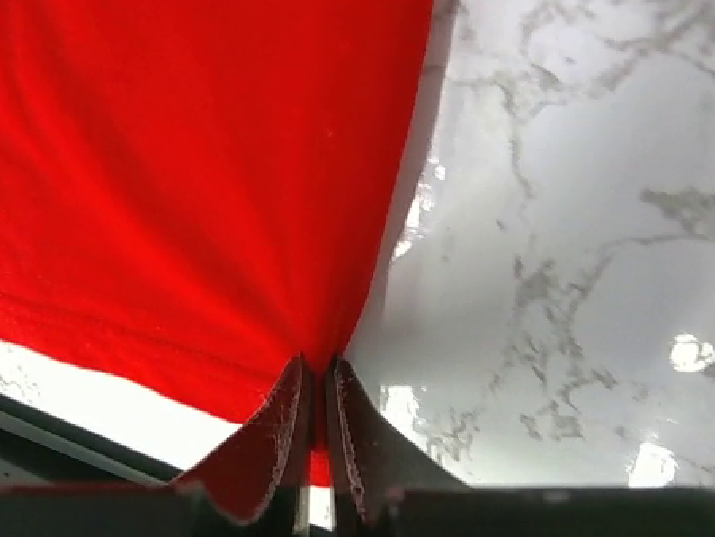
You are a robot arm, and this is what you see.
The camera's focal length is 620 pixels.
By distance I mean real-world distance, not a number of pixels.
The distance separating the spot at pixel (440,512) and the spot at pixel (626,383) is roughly 10 centimeters.
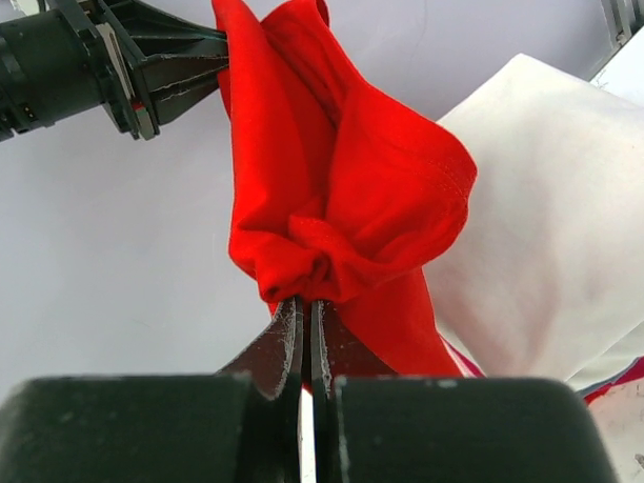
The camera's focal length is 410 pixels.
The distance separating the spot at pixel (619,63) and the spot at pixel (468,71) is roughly 17 centimeters.
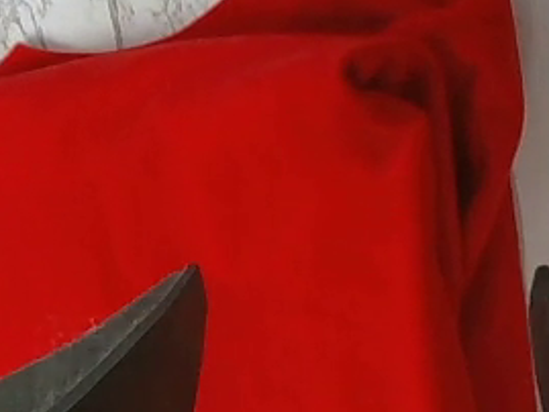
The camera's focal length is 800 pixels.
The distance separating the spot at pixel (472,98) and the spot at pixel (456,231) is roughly 3 centimeters.
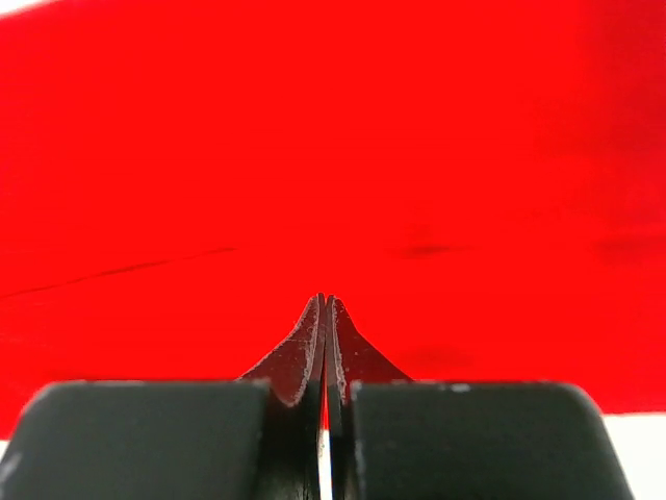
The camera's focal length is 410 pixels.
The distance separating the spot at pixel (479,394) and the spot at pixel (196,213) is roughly 19 centimeters.
